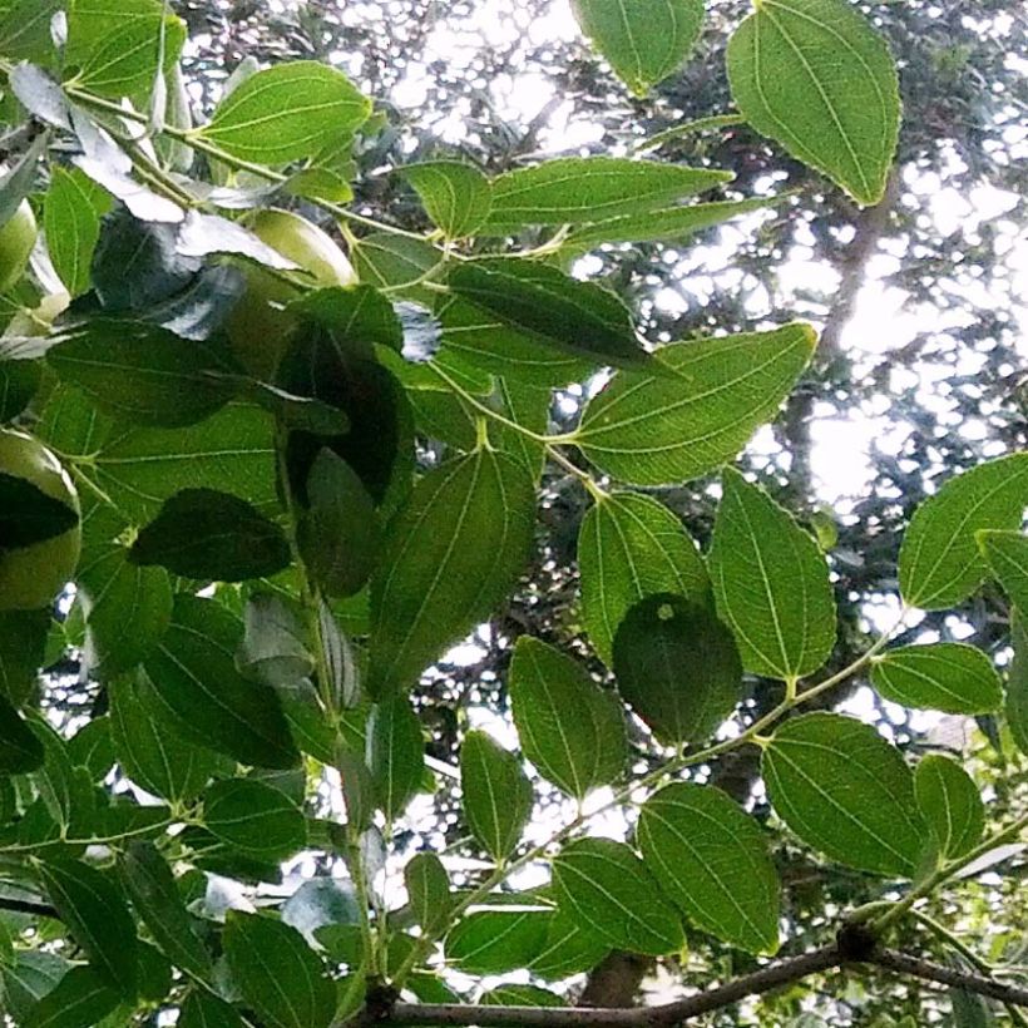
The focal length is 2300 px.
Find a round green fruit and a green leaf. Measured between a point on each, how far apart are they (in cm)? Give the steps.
Round green fruit: pixel (271, 292), depth ≈ 45.8 cm
Green leaf: pixel (448, 563), depth ≈ 48.5 cm
Offset across the image ≈ 6.5 cm
Depth offset = 48.5 − 45.8 = 2.7 cm
Total distance = √(offset across the image² + depth offset²) = √(6.5² + 2.7²) = 7.0 cm
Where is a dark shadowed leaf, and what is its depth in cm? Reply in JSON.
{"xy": [218, 687], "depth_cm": 52.7}
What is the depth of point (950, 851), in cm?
48.1
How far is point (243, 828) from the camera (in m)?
0.586
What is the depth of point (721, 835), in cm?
51.0
